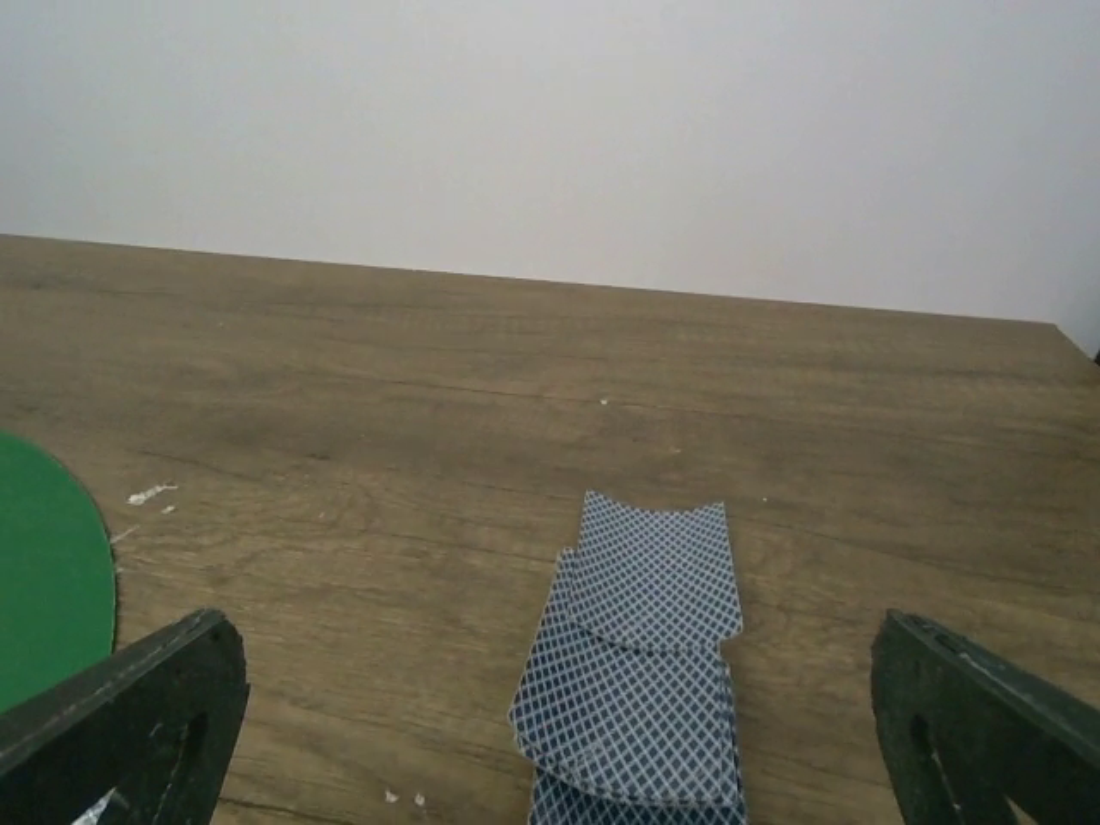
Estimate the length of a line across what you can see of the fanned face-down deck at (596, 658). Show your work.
Actual span ≈ 6.1 cm
Edges: (528, 658), (721, 658)
Span in the image = 721 − 528 = 193 px
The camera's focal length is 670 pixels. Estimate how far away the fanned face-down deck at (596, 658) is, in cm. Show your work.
Distance from the camera = focal length × actual span / span in the image = 670 × 6.1 / 193 = 21.2 cm
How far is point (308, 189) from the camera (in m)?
0.514
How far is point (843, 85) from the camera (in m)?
0.414
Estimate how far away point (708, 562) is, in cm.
25.4
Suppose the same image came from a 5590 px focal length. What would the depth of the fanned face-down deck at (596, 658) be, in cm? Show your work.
Distance from the camera = focal length × actual span / span in the image = 5590 × 6.1 / 193 = 176.7 cm
